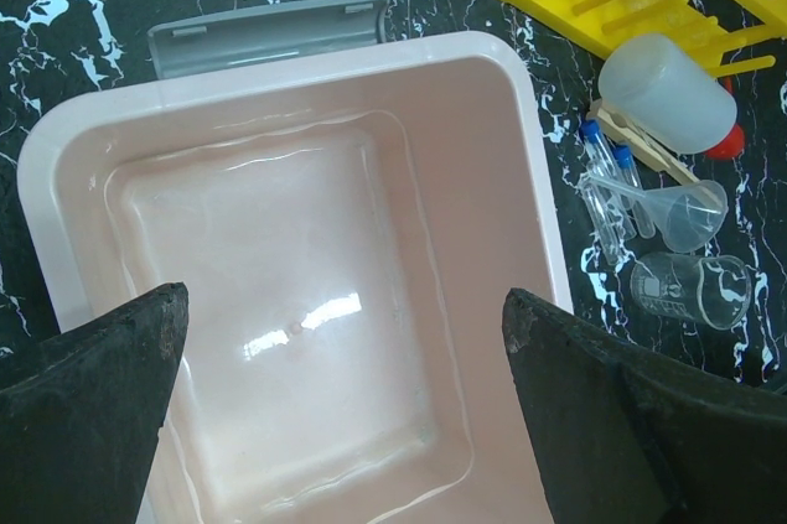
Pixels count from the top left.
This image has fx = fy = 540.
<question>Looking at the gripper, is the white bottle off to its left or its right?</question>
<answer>Right</answer>
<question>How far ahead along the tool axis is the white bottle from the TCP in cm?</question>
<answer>25.1 centimeters</answer>
